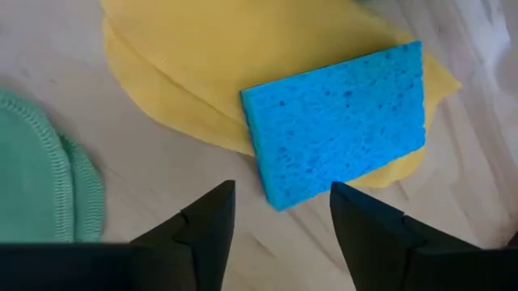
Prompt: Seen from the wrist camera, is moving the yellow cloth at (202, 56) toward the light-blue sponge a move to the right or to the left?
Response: Right.

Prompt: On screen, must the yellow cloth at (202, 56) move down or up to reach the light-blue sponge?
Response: Down.

